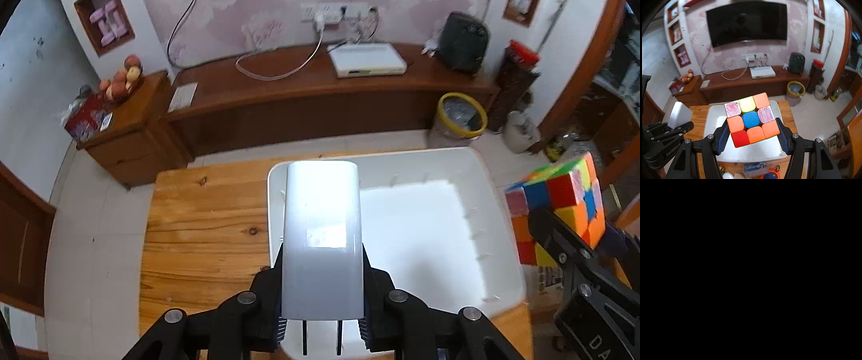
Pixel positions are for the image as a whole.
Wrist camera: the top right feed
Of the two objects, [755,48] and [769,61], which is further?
[769,61]

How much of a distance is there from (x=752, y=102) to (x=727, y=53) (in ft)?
4.140

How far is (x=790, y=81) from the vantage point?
1.105 meters

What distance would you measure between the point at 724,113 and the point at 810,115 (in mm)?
1207

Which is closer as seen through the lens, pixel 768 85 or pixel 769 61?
pixel 768 85

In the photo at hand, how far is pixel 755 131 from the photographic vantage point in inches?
3.43

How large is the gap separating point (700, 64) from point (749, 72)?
0.868 metres

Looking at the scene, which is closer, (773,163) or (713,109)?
(773,163)

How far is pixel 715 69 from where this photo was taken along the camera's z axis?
1.275 metres

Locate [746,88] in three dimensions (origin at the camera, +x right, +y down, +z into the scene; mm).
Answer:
(-92, -125, 1145)

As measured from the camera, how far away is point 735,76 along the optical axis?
117.5 centimetres

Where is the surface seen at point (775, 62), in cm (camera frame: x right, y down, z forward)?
(35.5, -57.9, 128.7)

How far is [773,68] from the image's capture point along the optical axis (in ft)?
4.135

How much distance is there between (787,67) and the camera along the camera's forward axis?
4.091 feet

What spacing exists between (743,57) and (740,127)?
127.8 centimetres

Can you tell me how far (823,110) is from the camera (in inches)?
42.10

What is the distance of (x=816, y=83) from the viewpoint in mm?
1129
